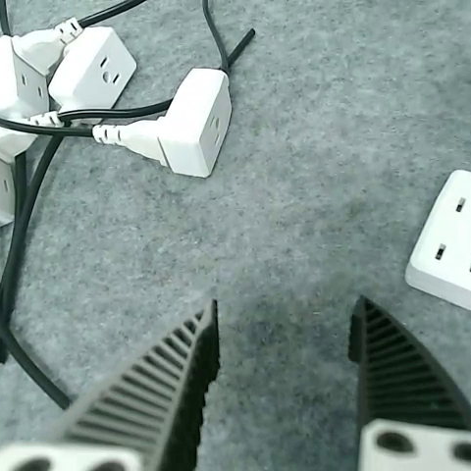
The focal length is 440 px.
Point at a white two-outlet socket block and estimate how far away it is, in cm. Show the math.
Location: (94, 73)
Opposite edges: (75, 109), (114, 31)
Size in the image = sqrt((114 - 75)^2 + (109 - 31)^2) = 87 px
Real size ≈ 5.0 cm
Distance from the camera = focal length * real size / size in the image = 440 * 5.0 / 87 = 25.3 cm
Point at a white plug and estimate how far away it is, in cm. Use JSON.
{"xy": [458, 257], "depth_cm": 15.9}
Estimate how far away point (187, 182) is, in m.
0.223
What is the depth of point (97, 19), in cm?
25.5
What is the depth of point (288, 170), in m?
0.215
